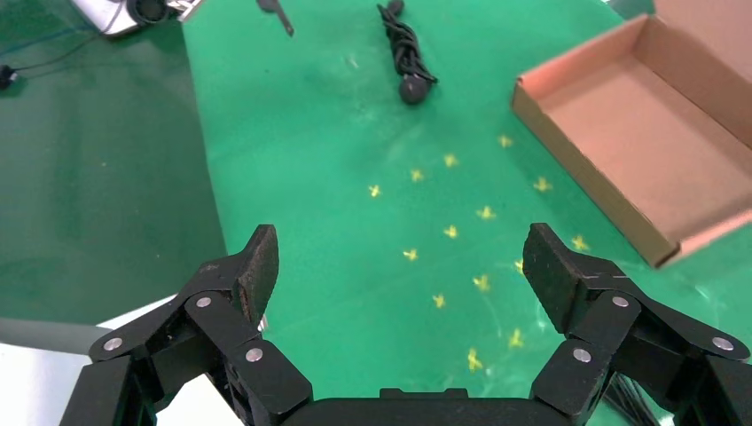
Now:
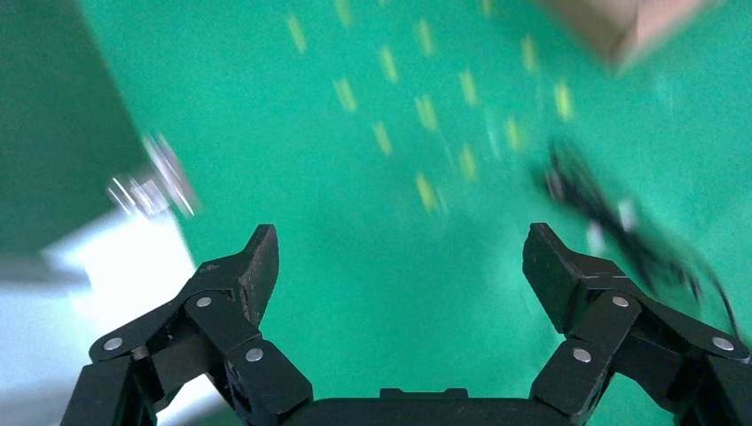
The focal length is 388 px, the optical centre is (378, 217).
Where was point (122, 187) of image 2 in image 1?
hidden
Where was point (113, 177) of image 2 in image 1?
hidden
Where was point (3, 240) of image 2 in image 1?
hidden
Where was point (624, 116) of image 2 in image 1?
hidden
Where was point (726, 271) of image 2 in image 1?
out of view
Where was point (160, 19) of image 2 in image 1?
[280, 206]
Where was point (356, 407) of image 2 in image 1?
on the gripper
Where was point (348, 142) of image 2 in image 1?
[418, 334]
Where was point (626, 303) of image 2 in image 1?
on the gripper
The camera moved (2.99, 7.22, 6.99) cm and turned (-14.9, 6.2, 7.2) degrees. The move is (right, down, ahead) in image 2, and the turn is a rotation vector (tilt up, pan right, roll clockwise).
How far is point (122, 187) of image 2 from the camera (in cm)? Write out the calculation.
Match in image 1: hidden, so can't triangulate
Estimated depth: about 30.9 cm
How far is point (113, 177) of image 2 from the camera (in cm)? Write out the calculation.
Match in image 1: hidden, so can't triangulate
Estimated depth: about 31.3 cm
